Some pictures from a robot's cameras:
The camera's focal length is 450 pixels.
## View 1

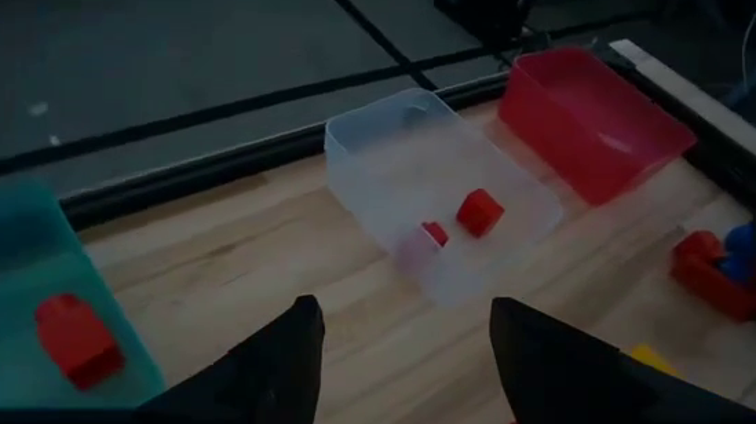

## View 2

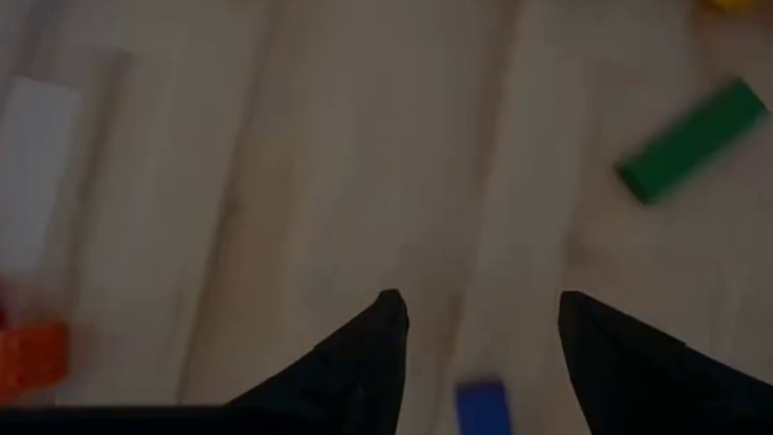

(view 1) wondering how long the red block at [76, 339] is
6.1 cm
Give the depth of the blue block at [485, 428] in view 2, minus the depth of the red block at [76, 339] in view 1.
-5.3 cm
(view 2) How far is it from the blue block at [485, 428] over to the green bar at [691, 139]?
17.4 cm
